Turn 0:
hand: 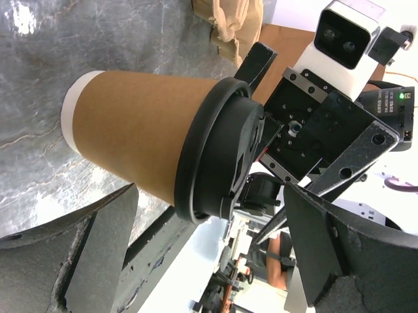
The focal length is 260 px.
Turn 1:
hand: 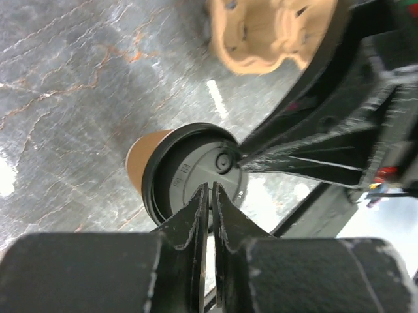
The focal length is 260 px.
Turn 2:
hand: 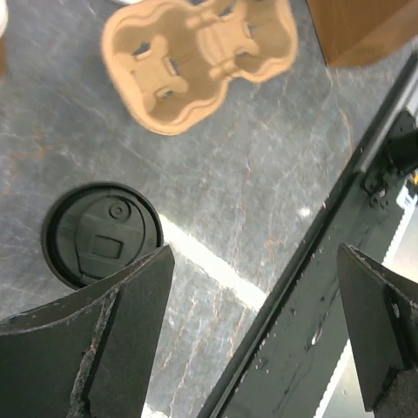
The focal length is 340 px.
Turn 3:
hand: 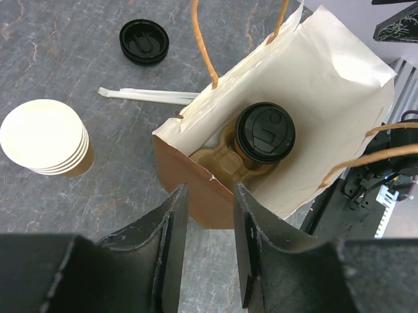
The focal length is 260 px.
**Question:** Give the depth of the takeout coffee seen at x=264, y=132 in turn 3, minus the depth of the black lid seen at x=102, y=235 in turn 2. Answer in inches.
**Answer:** 4.1

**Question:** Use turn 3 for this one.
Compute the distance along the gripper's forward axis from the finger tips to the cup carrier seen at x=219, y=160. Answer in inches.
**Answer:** 7.3

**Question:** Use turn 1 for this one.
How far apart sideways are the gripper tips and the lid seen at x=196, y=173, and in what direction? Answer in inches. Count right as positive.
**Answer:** -0.3

